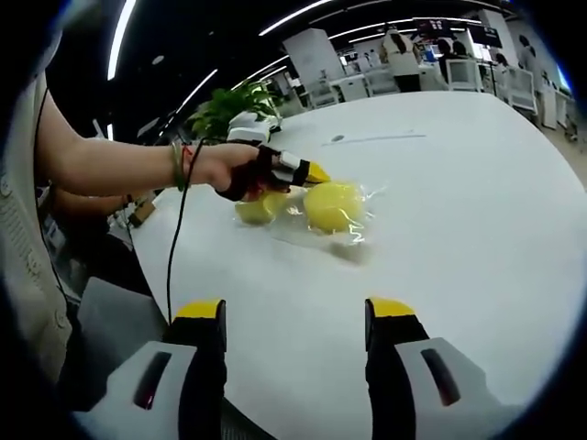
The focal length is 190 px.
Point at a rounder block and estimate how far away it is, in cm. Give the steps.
Pixel: (332, 206)
Edges: (305, 208), (363, 205)
Span in pixels = √((363 − 305)² + (208 − 205)²) = 58 px
Actual span ≈ 8.2 cm
Depth = focal length × actual span / span in pixels = 190 × 8.2 / 58 = 26.9 cm
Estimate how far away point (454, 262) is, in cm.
14.9
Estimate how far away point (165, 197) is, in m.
1.164
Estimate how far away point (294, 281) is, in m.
0.231
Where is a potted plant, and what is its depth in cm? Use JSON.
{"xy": [229, 110], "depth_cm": 66.8}
